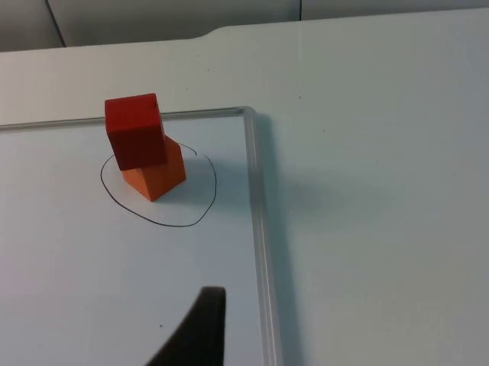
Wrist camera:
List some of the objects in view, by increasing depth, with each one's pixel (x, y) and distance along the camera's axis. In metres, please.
red cube: [134, 130], 0.422 m
whiteboard: [92, 273], 0.443 m
orange cube: [152, 181], 0.477 m

